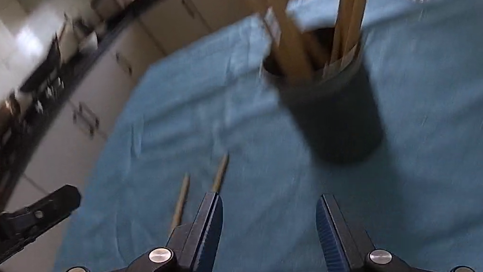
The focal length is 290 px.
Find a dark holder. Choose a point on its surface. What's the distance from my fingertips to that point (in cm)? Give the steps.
Where the fingertips would meet: at (269, 205), depth ~ 12.9 cm
Dark holder: at (334, 108), depth ~ 19.6 cm
Ahead = object depth - fingertip depth = 19.6 - 12.9 = 6.7 cm
Right of the fingertips ~ 4.5 cm
Down from the fingertips ~ -4.8 cm
Distance = sqrt(ahead**2 + right**2 + down**2) = sqrt(6.7**2 + 4.5**2 + (-4.8)**2) = 9.4 cm
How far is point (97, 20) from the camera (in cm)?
166.9
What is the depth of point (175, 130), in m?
0.418
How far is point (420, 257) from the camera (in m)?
0.162
